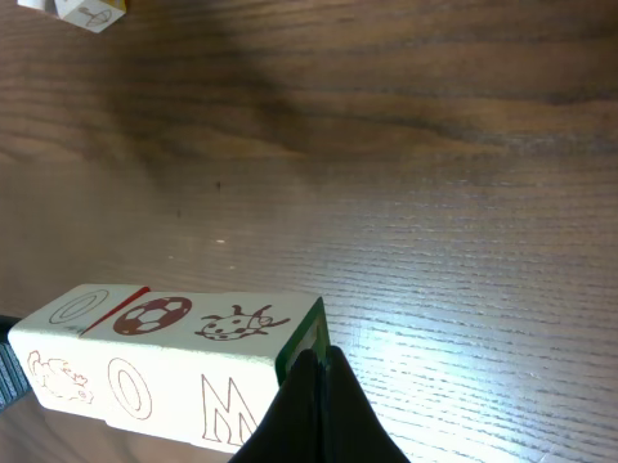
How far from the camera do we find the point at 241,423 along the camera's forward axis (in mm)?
95

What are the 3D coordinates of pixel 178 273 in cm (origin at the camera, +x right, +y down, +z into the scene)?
(-8.8, 2.8, 28.0)

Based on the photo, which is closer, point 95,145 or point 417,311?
point 417,311

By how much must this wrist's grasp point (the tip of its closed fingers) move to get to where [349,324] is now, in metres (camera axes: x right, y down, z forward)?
(0.022, 0.017, 0.134)

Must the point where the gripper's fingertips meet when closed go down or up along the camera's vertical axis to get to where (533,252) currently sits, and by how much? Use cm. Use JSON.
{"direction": "up", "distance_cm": 2.5}

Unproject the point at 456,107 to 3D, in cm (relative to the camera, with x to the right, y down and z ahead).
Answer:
(6.9, -5.8, 19.5)

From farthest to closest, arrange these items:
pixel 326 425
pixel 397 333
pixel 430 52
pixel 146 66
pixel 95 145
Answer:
pixel 95 145
pixel 146 66
pixel 397 333
pixel 430 52
pixel 326 425

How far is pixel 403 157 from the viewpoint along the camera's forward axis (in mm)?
207

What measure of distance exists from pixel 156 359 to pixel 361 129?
0.514ft

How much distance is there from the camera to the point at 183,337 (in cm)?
10.1

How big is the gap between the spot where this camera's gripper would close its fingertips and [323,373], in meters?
0.02

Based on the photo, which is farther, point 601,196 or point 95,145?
point 95,145

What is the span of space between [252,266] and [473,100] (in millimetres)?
150

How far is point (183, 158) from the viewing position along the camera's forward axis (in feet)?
0.88

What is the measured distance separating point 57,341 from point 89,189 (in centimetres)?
23.0

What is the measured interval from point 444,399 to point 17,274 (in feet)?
1.19

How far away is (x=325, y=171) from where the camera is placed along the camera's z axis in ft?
0.74

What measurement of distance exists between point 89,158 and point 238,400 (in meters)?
0.28

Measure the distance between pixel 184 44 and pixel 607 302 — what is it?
0.871 ft

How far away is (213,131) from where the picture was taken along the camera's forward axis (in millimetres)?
257

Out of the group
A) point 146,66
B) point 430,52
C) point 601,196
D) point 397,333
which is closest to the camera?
point 601,196

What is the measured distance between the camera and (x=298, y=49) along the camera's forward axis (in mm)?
226

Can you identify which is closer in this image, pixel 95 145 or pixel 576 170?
pixel 576 170

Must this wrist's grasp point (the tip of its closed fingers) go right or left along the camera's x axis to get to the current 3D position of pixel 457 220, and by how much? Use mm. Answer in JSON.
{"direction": "right", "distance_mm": 71}

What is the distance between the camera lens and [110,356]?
105 mm

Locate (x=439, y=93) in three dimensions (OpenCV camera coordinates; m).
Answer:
(0.062, -0.066, 0.197)

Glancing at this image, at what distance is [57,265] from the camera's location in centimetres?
33.7
